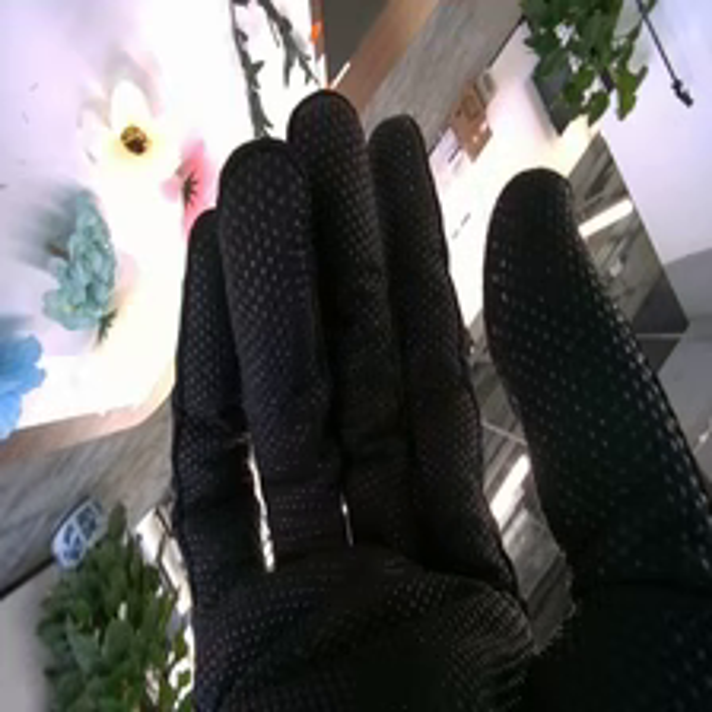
> Find the distance between the pink flower near <195, 179> and the camera.
(A) 0.143 m (B) 0.288 m (C) 0.580 m
(B)
> Camera distance of point <621, 430>?
(A) 0.015 m (B) 0.007 m (C) 0.030 m (D) 0.059 m
(D)
> Point <691, 554> — depth?
(A) 0.271 m (B) 0.124 m (C) 0.057 m
(C)
> Verify: point <205, 487> has smaller depth from the camera than point <281, 297>.
(A) Yes (B) No
(B)
> Estimate how far from the lens point <96, 144> is.
(A) 0.117 m (B) 0.210 m
(B)
> Report the point-to-point distance between the pink flower near <195, 179> and point <281, 297>.
(A) 1.037 m (B) 0.256 m (C) 0.127 m (D) 0.515 m
(B)
> Give the depth of point <354, 497> relative to the camera.
(A) 0.190 m (B) 0.086 m (C) 0.128 m
(B)
> how far point <205, 487> from point <354, 497>
(A) 0.159 m (B) 0.081 m (C) 0.041 m
(C)
